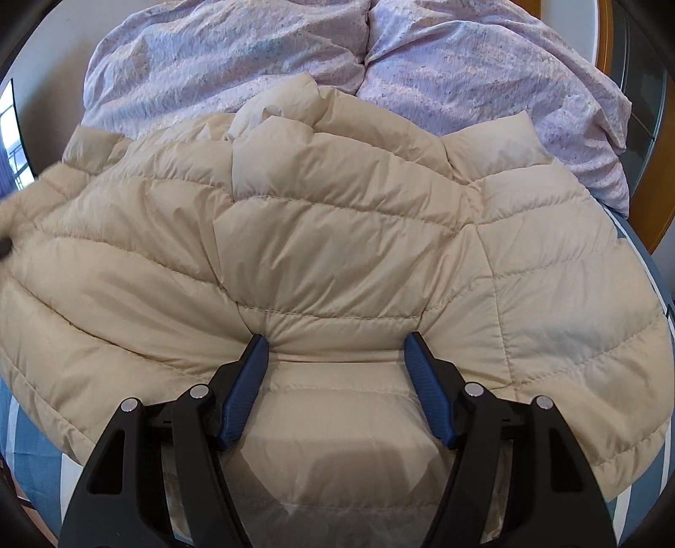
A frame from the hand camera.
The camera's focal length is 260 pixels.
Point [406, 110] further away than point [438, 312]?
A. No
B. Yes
B. Yes
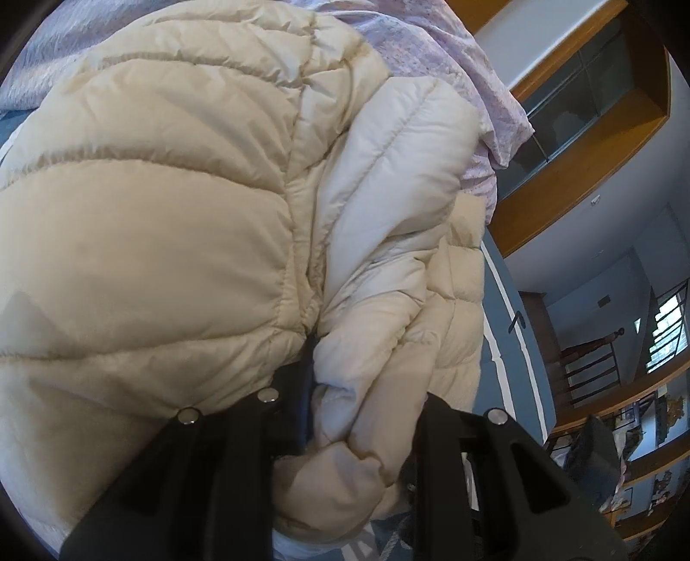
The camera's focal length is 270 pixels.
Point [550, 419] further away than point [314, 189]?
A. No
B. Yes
B. Yes
